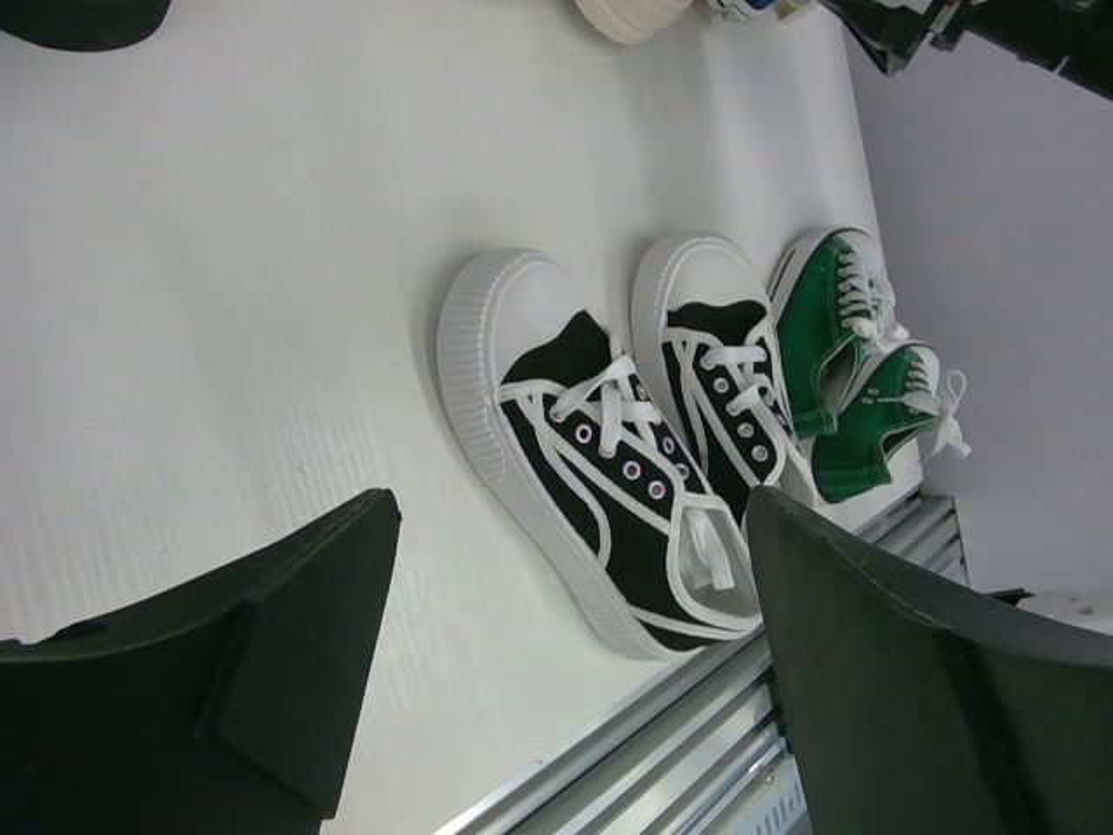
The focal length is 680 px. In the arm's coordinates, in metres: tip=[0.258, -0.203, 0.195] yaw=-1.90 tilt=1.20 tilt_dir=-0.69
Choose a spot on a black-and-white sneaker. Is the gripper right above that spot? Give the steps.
Black-and-white sneaker: pixel (559, 425)
Where the gripper would land: (283, 523)
Offset right in the image ≈ 0.109 m
Offset up in the image ≈ 0.048 m
Image right, in the arm's axes = (cos(yaw), sin(yaw)) = (cos(-1.90), sin(-1.90)) = (-0.323, -0.946)
Image up, in the arm's axes = (-sin(yaw), cos(yaw)) = (0.946, -0.323)
Move = offset right × image right + offset up × image up = 0.109 × (-0.323, -0.946) + 0.048 × (0.946, -0.323) = (0.010, -0.119) m
New position = tip + move = (0.258, -0.203) + (0.010, -0.119) = (0.268, -0.322) m
Length of the move = √(0.010² + (-0.119)²) = 0.119 m
Lined up (within 0.02 m)? 0.119 ≥ 0.02, so no
